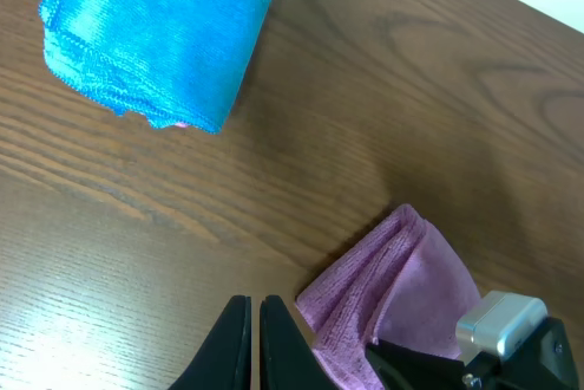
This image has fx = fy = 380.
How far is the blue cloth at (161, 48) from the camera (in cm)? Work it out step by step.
Real size: about 13.8 cm
Edge pixels: (45, 48), (253, 48)
Size in the image = 253 - 45 = 208 px
Depth = focal length * real size / size in the image = 380 * 13.8 / 208 = 25.2 cm
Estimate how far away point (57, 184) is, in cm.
30.7
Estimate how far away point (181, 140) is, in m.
0.332
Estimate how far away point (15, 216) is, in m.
0.299
